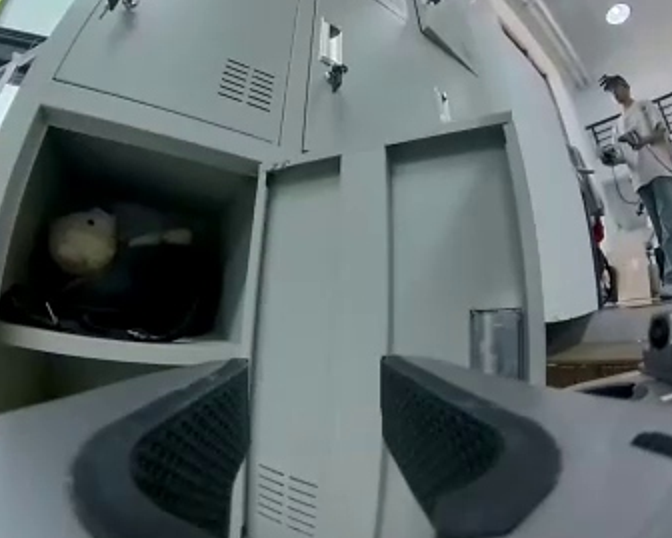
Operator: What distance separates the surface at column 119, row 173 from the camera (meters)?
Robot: 0.338
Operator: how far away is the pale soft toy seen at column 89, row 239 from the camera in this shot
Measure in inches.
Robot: 13.1
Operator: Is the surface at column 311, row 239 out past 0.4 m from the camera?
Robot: No
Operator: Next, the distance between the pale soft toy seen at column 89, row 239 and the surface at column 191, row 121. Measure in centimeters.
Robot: 22.4
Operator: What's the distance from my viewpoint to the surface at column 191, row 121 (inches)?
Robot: 10.6
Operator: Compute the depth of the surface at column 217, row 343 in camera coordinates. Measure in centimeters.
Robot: 35.5
